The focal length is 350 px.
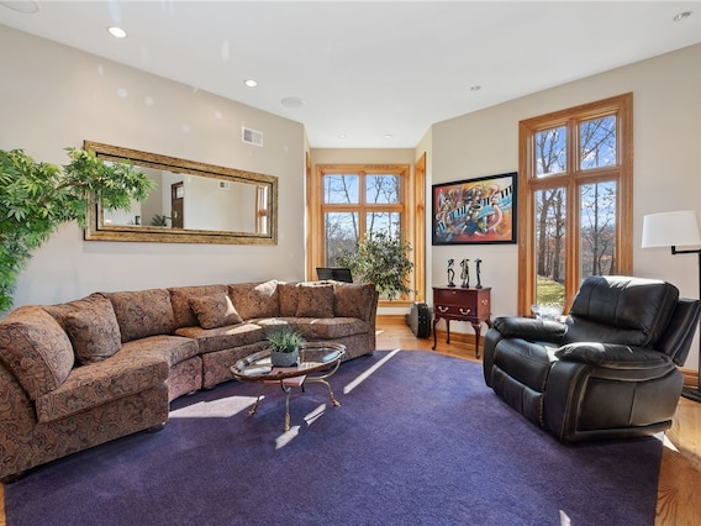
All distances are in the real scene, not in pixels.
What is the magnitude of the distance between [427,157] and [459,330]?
272cm

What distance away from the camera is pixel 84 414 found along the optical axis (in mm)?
2020

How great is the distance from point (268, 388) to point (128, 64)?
11.4 feet

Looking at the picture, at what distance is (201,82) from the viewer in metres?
3.77

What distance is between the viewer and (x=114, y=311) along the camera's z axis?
9.49 ft

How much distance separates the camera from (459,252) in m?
5.02

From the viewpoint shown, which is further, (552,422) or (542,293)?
(542,293)

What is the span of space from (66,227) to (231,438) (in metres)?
2.43

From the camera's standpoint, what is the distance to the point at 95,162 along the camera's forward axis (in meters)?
2.66

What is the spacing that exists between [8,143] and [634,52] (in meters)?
5.68

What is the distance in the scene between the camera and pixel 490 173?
469 centimetres

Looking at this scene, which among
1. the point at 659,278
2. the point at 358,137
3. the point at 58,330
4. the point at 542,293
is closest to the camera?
the point at 58,330

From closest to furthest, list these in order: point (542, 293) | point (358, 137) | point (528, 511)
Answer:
point (528, 511) → point (542, 293) → point (358, 137)

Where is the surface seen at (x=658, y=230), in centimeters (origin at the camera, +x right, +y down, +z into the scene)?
(260, -28, 305)

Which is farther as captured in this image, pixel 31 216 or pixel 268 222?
pixel 268 222

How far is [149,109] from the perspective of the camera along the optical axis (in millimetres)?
3552

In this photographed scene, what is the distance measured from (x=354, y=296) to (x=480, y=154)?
2.61m

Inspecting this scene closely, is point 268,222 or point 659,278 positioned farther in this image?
point 268,222

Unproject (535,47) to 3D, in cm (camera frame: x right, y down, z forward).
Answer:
(170, -200, 329)

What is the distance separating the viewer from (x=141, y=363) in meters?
2.24

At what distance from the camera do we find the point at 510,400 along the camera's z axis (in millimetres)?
2745

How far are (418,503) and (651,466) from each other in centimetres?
144

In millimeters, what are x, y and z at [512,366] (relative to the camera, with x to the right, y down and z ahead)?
(1229, 785, 2694)
